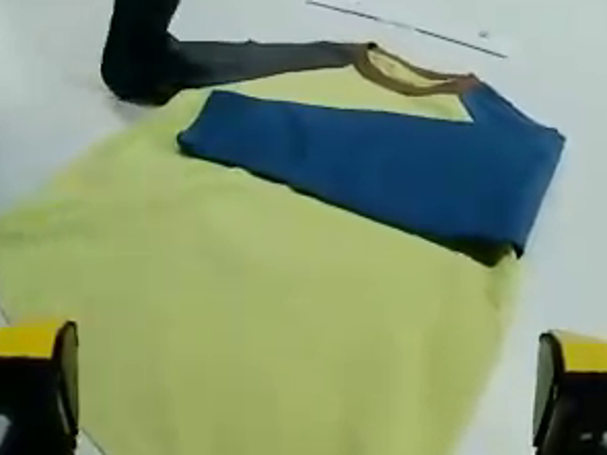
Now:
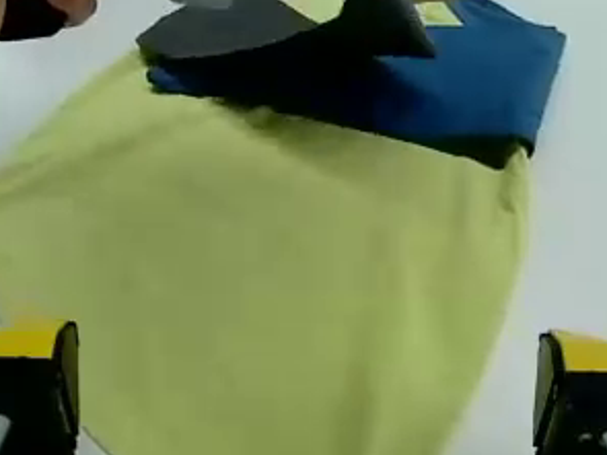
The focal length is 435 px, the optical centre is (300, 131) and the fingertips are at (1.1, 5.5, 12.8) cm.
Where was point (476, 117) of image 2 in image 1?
[474, 217]
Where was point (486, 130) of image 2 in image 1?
[482, 232]
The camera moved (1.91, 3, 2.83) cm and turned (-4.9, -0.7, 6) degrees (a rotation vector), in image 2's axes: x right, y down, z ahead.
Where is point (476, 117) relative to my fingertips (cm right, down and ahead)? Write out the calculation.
In image 1: (474, 217)
Lens distortion: too large to triangulate
Estimated depth: about 25.0 cm
Right of the camera: about 10.8 cm
Down from the camera: about -0.9 cm
Offset = (right, down, depth) - fingertips = (10.8, -0.9, 25.0) - (1.1, 5.5, 12.8) = (9.7, -6.4, 12.2) cm
Between the fingers? no
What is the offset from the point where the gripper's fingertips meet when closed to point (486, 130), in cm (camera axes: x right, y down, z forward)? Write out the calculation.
In image 1: (482, 232)
Lens distortion: too large to triangulate
Estimated depth: about 23.7 cm
Right of the camera: about 10.9 cm
Down from the camera: about -0.1 cm
Offset = (right, down, depth) - fingertips = (10.9, -0.1, 23.7) - (1.1, 5.5, 12.8) = (9.8, -5.6, 10.9) cm
Between the fingers? no
